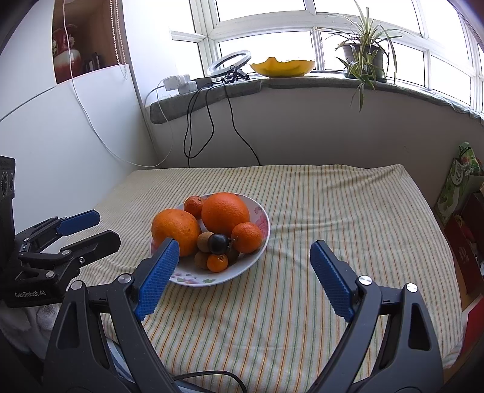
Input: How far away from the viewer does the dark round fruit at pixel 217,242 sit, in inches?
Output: 7.9 in
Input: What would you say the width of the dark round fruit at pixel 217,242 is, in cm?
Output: 2.4 cm
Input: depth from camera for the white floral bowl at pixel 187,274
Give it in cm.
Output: 20.4 cm
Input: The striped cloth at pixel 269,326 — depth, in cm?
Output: 15.7 cm
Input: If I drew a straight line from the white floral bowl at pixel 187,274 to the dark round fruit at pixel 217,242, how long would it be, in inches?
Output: 2.4 in
